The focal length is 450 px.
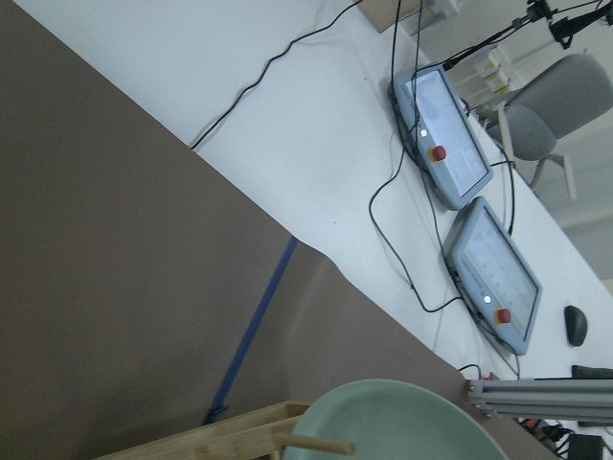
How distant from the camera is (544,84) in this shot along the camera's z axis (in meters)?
1.529

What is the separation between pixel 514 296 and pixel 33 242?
905 millimetres

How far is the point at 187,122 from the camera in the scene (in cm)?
57.8

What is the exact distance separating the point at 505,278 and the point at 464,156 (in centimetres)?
27.4

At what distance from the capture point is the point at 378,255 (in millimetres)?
758

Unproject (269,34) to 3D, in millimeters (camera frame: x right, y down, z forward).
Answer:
(-60, -317, 714)

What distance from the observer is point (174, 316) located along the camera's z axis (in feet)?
1.331

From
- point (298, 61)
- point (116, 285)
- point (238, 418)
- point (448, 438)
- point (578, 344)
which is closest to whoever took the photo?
point (448, 438)

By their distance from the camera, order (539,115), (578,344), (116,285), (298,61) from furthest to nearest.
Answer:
(539,115), (578,344), (298,61), (116,285)

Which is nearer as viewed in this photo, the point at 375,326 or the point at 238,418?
the point at 238,418

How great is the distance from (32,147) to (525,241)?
107.5 centimetres

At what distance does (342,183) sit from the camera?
744 mm

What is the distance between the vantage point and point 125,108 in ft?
1.394

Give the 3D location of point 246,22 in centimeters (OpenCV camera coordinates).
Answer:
(-9.3, -32.4, 68.7)

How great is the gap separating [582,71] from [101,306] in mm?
1666

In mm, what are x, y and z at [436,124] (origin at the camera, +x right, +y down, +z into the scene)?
(268, -225, 924)

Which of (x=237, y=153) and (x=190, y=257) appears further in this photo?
(x=237, y=153)

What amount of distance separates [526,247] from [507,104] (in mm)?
729

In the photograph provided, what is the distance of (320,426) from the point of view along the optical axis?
1.114 feet

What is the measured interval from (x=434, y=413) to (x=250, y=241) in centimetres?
25.0

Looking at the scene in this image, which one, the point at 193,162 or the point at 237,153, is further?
the point at 237,153

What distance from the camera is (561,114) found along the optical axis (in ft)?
5.457

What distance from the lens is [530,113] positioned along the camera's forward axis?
1.648 meters
